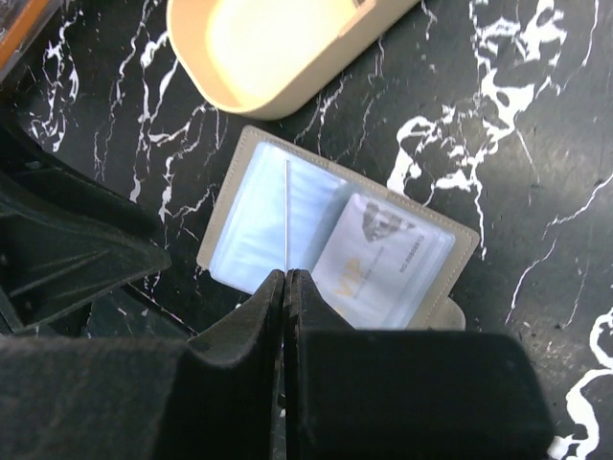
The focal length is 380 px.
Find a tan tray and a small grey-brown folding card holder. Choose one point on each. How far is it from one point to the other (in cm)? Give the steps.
Tan tray: at (259, 57), depth ≈ 25.0 cm
Small grey-brown folding card holder: at (384, 258), depth ≈ 22.5 cm
Difference in the image plane ≈ 15.4 cm
Depth difference = 25.0 - 22.5 = 2.5 cm
Total distance = √(difference in the image plane² + depth difference²) = √(15.4² + 2.5²) = 15.6 cm
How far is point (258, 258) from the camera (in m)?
0.243
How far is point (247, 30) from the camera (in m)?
0.251
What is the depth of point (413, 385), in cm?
3.1
